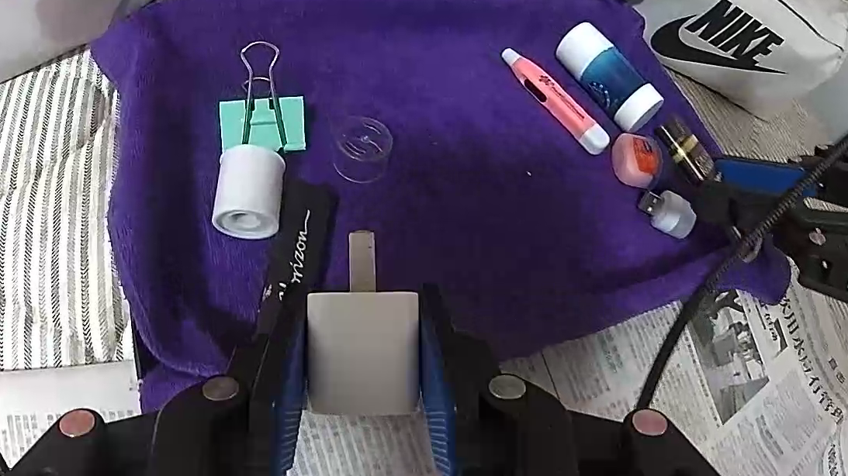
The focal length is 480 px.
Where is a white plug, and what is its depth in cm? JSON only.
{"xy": [363, 356], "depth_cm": 10.1}
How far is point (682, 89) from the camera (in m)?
0.34
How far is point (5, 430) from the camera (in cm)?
13.7
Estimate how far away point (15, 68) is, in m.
0.23
